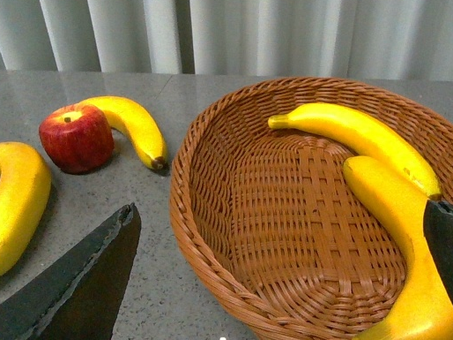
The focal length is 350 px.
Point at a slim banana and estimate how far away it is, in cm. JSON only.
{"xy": [128, 117], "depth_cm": 40.9}
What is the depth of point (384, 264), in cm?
25.8
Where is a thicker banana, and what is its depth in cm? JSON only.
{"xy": [423, 313], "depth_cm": 18.2}
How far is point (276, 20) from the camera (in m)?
0.595
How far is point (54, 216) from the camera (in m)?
0.316
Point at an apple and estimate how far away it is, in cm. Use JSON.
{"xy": [77, 136], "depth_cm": 34.8}
